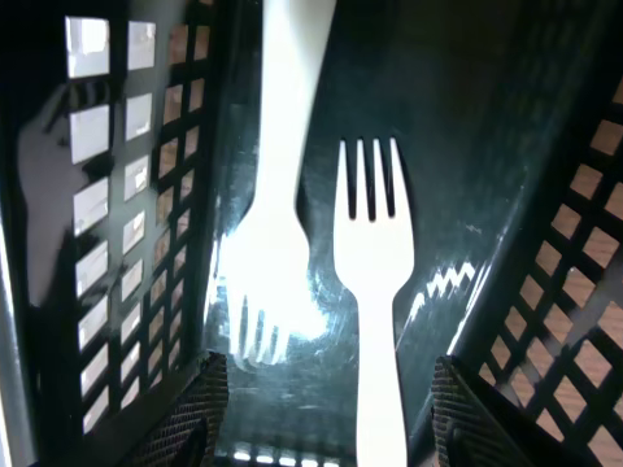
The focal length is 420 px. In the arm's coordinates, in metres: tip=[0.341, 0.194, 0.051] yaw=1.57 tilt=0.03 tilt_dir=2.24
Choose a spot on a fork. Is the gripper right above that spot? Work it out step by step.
Fork: pixel (373, 241)
Where the gripper would land: (323, 265)
Error right in the image ≈ 0.017 m
Error up in the image ≈ 0.009 m
Image right, in the arm's axes = (cos(yaw), sin(yaw)) = (cos(1.57), sin(1.57)) = (0.001, 1.000)
Image up, in the arm's axes = (-sin(yaw), cos(yaw)) = (-1.000, 0.001)
Move = error right × image right + error up × image up = 0.017 × (0.001, 1.000) + 0.009 × (-1.000, 0.001) = (-0.009, 0.017) m
Goal = tip + move = (0.341, 0.194) + (-0.009, 0.017) = (0.332, 0.211) m
Distance to move = √((-0.009)² + 0.017²) = 0.019 m
Lined up (within 0.02 m)? 0.019 < 0.02, so yes
